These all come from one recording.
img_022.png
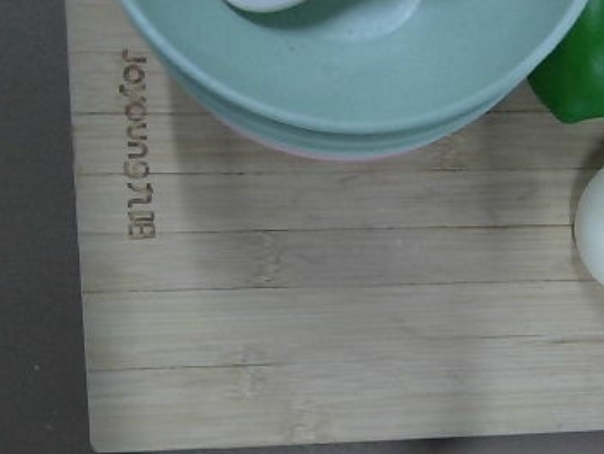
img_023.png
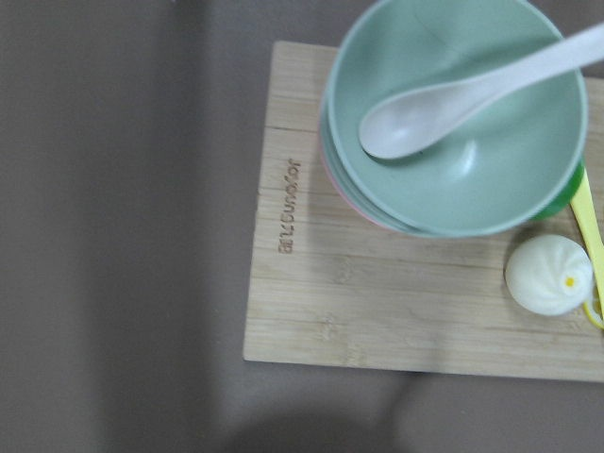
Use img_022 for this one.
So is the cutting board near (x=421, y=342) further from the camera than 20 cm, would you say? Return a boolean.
True
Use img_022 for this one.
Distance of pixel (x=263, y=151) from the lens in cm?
31.4 cm.
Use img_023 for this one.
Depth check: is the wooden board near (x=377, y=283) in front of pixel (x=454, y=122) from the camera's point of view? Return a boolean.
False
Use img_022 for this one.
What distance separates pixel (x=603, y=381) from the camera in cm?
31.7 cm.
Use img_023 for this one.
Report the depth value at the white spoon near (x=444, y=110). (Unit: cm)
25.5 cm.
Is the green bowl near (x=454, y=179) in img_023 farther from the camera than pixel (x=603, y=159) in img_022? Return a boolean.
False
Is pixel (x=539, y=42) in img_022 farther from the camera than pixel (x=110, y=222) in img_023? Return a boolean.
False
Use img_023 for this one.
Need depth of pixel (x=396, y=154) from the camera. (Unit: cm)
25.8 cm.
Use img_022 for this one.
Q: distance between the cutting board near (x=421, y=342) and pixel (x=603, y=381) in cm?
7.8 cm.
